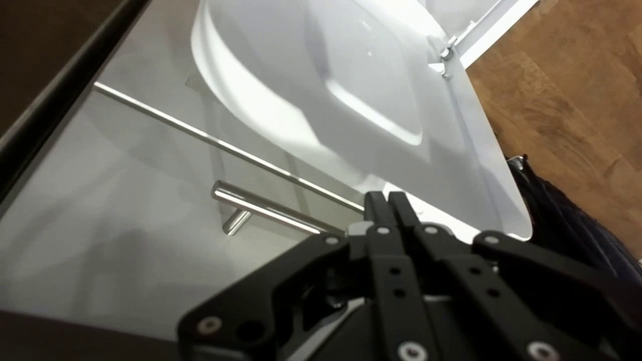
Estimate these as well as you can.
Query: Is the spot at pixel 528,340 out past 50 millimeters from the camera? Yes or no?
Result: Yes
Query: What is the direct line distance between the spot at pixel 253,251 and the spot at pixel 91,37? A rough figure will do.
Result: That's roughly 209 millimeters.
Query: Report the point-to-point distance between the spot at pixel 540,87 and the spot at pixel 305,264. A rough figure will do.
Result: Approximately 1272 millimeters.
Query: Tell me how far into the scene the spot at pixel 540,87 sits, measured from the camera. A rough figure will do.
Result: 1137 millimeters from the camera.
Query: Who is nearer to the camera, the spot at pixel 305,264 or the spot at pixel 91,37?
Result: Pretty sure it's the spot at pixel 305,264.
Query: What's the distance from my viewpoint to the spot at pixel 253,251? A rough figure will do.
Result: Approximately 242 millimeters.
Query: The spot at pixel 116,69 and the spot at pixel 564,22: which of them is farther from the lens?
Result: The spot at pixel 564,22 is further away.
